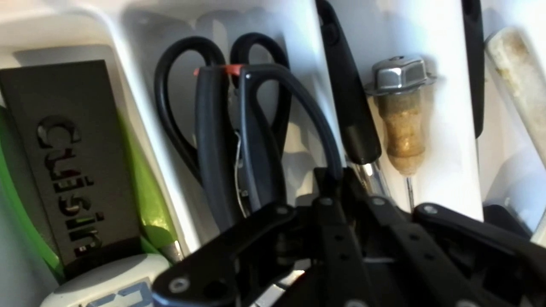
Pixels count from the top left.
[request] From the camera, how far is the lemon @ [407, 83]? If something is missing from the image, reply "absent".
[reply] absent
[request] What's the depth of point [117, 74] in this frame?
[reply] 16.4 cm
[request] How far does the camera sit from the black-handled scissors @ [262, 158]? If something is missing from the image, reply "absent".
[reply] 15.1 cm
